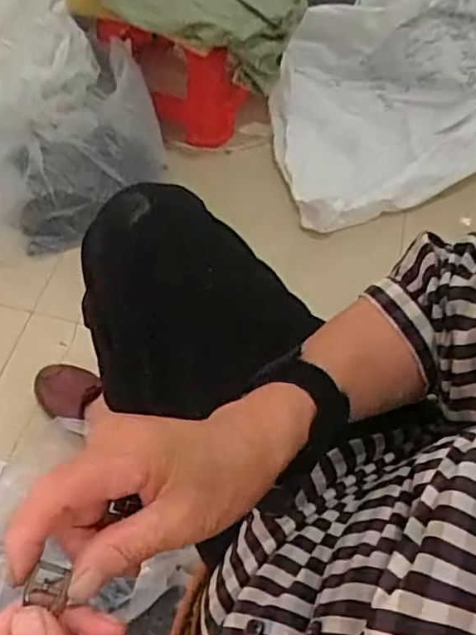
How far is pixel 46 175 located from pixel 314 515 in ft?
2.947

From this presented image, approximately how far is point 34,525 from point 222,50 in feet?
3.547

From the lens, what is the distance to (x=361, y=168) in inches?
51.67

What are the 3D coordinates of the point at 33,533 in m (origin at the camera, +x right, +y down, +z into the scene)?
(-0.083, 0.087, 0.239)

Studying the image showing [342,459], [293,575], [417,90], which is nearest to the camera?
[293,575]

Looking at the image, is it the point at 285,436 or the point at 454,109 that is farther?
the point at 454,109

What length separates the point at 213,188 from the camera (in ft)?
4.140

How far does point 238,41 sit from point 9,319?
2.064 feet

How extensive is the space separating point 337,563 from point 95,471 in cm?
15.3

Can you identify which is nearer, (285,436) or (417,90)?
(285,436)

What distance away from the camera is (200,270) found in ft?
1.843

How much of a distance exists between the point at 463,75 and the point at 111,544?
4.712ft

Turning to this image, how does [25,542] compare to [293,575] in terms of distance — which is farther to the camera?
[293,575]

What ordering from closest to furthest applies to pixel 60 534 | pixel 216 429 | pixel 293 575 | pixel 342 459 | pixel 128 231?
pixel 60 534 < pixel 216 429 < pixel 293 575 < pixel 342 459 < pixel 128 231

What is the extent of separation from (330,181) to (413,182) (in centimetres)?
16.1

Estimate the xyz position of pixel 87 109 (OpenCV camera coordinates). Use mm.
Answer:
(-274, -374, 1173)

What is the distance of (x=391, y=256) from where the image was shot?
4.468ft

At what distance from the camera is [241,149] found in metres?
1.365

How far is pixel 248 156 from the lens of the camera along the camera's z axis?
53.38 inches

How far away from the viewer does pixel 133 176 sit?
3.880 ft

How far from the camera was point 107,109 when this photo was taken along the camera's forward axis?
3.763 ft

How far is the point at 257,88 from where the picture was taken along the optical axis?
1.280m

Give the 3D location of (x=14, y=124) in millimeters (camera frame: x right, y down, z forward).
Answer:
(-397, -338, 1140)
